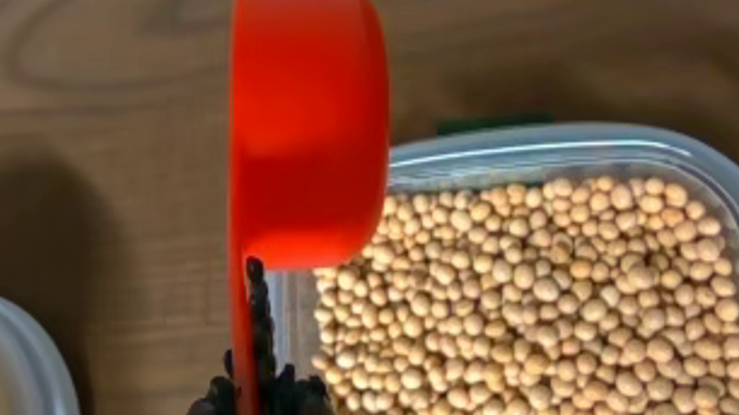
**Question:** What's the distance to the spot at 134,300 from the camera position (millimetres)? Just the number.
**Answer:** 383

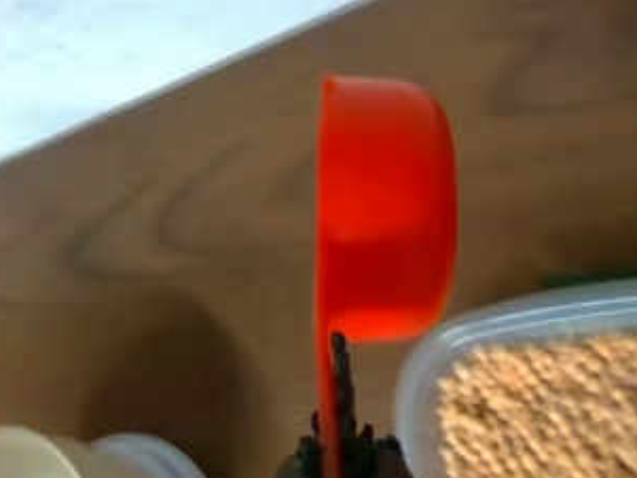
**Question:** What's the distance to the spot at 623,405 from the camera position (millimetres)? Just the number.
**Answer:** 252

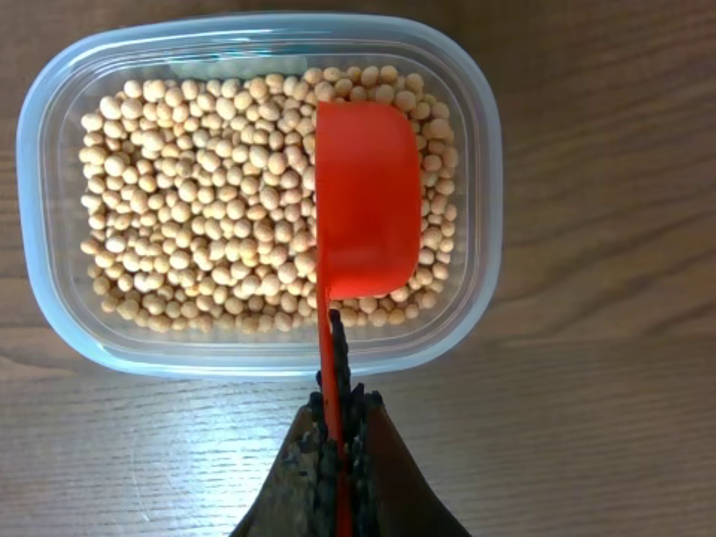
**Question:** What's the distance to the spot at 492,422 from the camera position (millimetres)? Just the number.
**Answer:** 244

